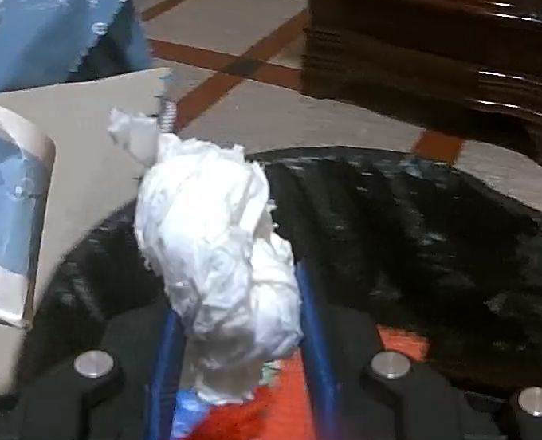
Query: How far back from the lens is the crumpled white tissue wad at x=224, y=254 (cm)? Round it.
Result: The range from the camera to the crumpled white tissue wad at x=224, y=254 is 9cm.
Query: Distance between the bin at x=439, y=222 and the point at x=365, y=213 please
Use cm. Round it.
Result: From the bin at x=439, y=222 to the point at x=365, y=213 it is 6cm.
Query: Camera distance of the point at x=215, y=330 (cm)? Round it.
Result: The point at x=215, y=330 sits 9cm from the camera.
Query: The point at x=198, y=232 and the point at x=535, y=229: distance (cm)? Round it.
Result: The distance from the point at x=198, y=232 to the point at x=535, y=229 is 27cm.
